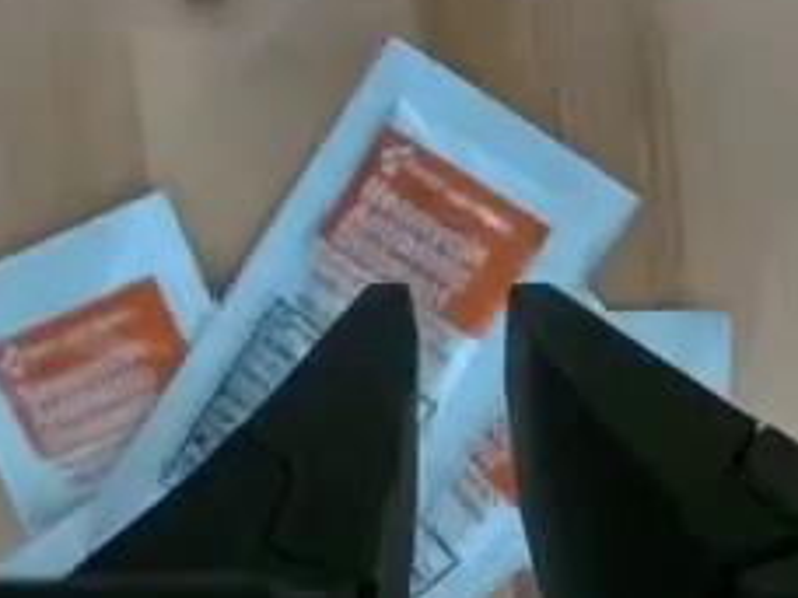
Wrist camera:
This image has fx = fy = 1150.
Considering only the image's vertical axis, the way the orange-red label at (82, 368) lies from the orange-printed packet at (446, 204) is down.
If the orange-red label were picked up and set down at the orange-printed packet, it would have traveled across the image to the right.
